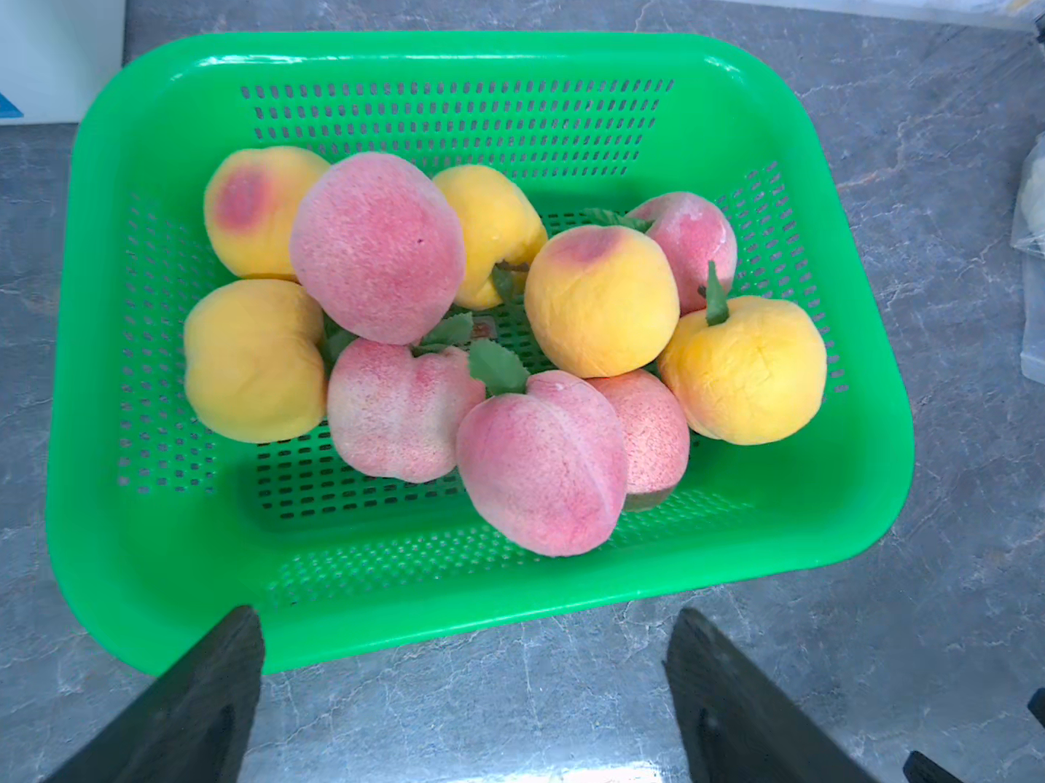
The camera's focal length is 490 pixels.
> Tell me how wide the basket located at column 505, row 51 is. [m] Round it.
0.37 m
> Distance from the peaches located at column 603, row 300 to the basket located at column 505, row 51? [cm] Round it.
14 cm
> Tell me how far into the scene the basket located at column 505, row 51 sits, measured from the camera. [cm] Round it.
26 cm
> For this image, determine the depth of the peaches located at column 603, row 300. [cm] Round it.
23 cm
